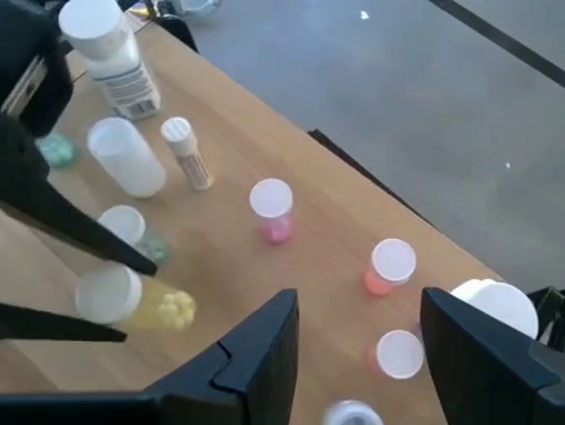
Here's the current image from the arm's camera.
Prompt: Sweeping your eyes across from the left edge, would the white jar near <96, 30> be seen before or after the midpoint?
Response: before

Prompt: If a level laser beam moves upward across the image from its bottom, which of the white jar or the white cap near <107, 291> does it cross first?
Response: the white cap

